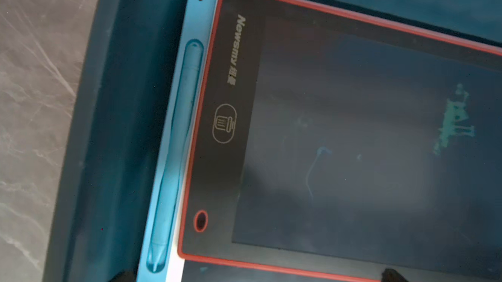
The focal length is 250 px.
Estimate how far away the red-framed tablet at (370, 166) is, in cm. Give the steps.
Actual size ≈ 14.9 cm
Edge pixels: (353, 281), (392, 22)
Size in the image = √((392 - 353)² + (281 - 22)²) = 262 px
Distance from the camera = focal length × actual size / size in the image = 250 × 14.9 / 262 = 14.2 cm
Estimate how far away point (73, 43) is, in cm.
15.8
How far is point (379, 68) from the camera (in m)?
0.153
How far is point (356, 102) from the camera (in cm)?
15.2
